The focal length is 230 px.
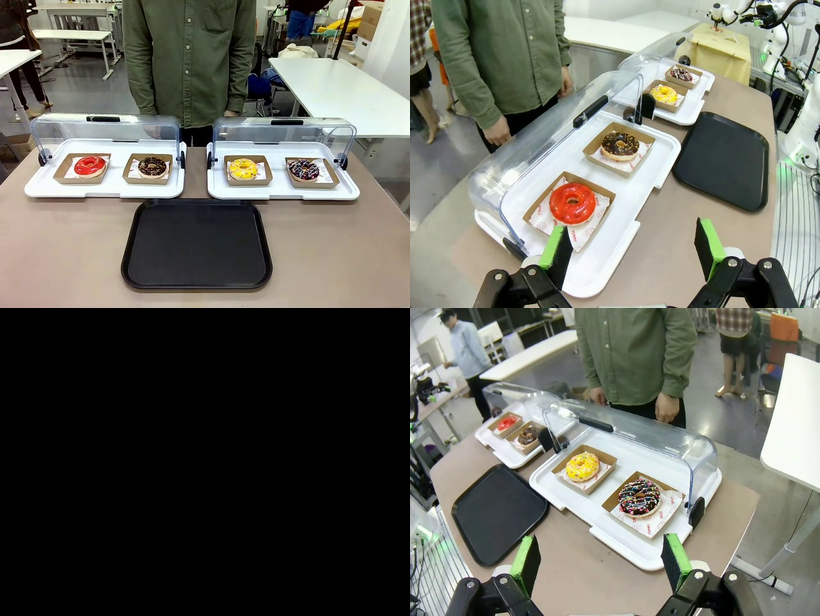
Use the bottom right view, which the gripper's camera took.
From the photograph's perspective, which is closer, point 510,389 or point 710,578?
point 710,578

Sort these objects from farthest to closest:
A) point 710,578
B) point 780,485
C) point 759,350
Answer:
point 759,350
point 780,485
point 710,578

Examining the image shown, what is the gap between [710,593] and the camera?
8.5cm

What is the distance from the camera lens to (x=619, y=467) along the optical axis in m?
0.631

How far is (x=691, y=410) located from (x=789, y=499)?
4.473 feet

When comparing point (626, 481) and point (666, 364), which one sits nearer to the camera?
point (626, 481)

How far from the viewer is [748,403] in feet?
7.127

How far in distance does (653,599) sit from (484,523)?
50.6 centimetres

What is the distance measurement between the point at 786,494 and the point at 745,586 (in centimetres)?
161.2

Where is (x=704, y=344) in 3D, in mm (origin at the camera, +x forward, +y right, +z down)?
(3676, 1657, -2262)

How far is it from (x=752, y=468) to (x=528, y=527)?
1.535m

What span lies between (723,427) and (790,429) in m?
1.454

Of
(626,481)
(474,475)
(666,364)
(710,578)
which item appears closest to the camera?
(710,578)

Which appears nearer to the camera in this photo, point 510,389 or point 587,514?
point 587,514

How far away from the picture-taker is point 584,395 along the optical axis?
2802 mm

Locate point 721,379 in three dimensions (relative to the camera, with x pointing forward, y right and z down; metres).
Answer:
(2.638, 1.378, -1.127)

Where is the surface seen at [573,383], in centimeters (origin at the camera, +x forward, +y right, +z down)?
(335.2, -64.5, -127.3)

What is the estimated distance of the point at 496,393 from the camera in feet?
2.436

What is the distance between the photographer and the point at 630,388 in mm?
795

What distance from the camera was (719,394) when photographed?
235.4cm

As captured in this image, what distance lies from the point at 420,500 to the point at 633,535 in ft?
7.611

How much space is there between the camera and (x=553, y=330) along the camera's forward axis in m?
4.172

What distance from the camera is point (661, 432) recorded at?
1.404ft
